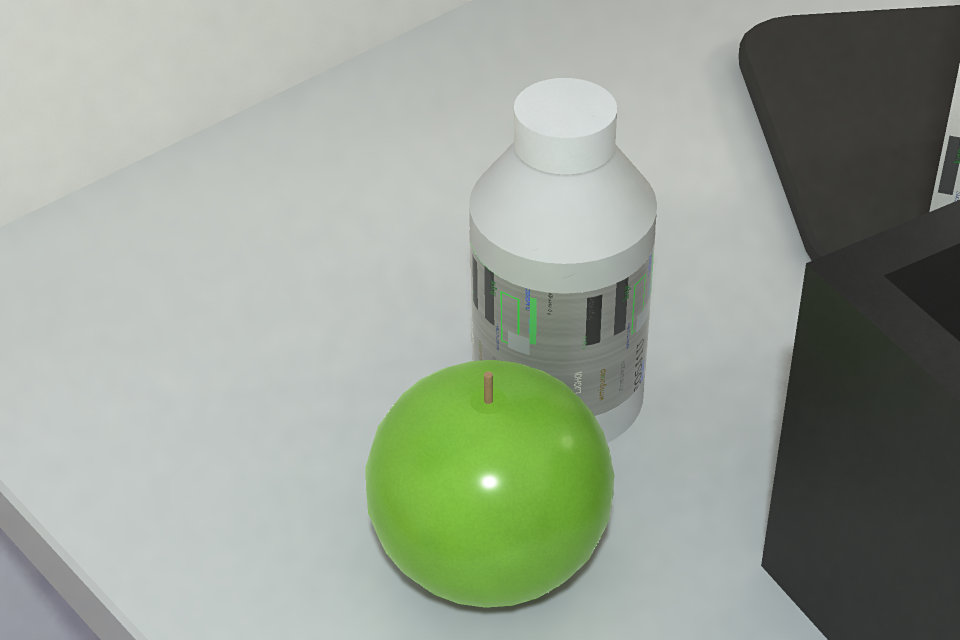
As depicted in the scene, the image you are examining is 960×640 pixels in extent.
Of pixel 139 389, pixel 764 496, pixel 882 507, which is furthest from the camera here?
pixel 139 389

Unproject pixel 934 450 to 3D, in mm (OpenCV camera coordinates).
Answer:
(111, 32, 428)

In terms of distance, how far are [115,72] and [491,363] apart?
0.749ft

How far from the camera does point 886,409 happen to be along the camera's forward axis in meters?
0.441

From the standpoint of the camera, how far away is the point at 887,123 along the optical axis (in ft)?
2.231

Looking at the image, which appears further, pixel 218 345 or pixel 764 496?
pixel 218 345

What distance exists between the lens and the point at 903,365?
427 mm

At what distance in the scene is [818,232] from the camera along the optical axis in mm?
631

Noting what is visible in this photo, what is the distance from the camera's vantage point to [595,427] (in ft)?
1.647

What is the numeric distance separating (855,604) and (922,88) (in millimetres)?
279

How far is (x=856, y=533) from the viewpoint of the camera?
0.475 metres

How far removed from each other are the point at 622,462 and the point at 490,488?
0.096 metres

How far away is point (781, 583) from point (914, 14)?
31.2cm

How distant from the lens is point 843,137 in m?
0.674

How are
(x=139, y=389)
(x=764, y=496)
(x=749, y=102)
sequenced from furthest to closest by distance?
(x=749, y=102) > (x=139, y=389) > (x=764, y=496)

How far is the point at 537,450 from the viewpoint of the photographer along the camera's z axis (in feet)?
1.580

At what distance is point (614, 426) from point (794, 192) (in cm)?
13.8

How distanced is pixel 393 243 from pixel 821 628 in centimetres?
22.2

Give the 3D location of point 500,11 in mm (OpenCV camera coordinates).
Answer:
(9, -134, 761)

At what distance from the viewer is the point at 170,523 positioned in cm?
54.6

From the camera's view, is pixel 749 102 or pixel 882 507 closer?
pixel 882 507

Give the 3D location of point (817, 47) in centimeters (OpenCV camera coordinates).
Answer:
(13.8, -11.2, 72.0)

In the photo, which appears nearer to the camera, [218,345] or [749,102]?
[218,345]
